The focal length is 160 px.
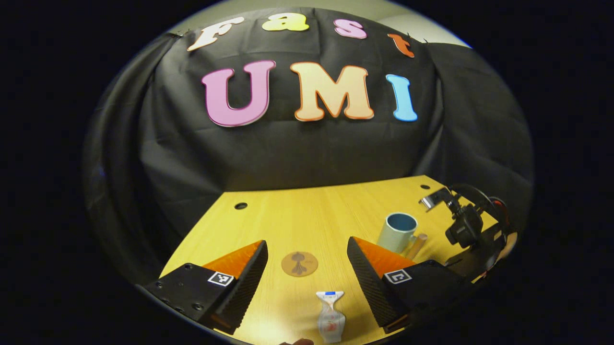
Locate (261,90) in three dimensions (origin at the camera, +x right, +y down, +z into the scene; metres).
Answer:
(-0.166, -0.361, 0.472)

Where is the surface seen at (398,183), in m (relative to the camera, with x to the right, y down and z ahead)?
(0.468, 0.042, 0.677)

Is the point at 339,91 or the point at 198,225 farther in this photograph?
the point at 339,91

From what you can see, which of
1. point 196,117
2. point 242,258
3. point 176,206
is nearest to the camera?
point 242,258

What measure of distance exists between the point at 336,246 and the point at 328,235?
49mm

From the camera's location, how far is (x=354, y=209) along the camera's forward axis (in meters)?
0.50

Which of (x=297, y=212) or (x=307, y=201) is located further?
(x=307, y=201)

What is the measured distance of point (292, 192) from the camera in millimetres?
655

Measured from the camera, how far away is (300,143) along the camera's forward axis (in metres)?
0.59

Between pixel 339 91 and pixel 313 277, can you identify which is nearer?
pixel 313 277

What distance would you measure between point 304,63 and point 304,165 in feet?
1.62

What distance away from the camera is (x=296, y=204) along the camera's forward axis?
0.56 metres

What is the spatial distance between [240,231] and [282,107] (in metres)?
0.51

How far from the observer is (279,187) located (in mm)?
685

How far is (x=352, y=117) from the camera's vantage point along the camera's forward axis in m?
0.56

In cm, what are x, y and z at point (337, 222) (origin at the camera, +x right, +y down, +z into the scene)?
(9.8, 16.4, 44.8)

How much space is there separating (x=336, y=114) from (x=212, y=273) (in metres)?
0.63

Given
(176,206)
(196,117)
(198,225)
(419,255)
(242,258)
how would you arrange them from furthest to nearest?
(176,206) → (196,117) → (198,225) → (419,255) → (242,258)

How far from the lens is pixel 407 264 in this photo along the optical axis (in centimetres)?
7.7

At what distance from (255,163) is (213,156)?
0.647 feet

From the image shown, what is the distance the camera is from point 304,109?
1.750ft

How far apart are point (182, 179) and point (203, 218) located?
27.6 centimetres

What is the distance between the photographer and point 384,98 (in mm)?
529
